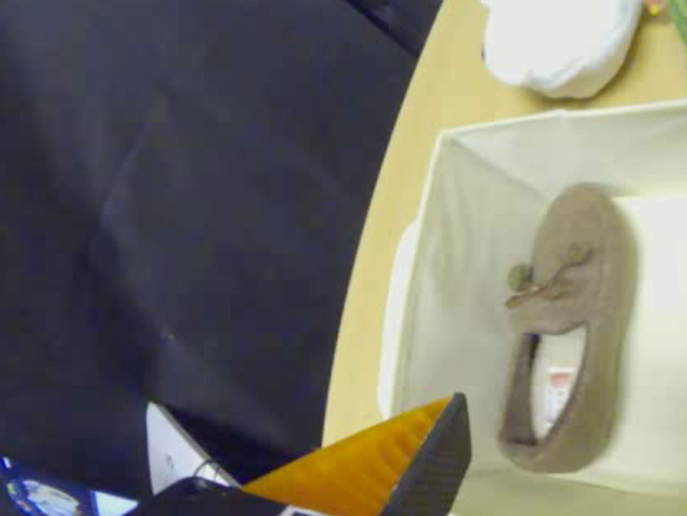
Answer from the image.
**Could you estimate how far point column 493, row 394 is from the camera in centimeters? Answer in a sentence.**
Measured from the camera, point column 493, row 394 is 38.1 cm away.

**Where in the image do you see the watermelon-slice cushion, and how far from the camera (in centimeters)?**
This photo doesn't show any watermelon-slice cushion.

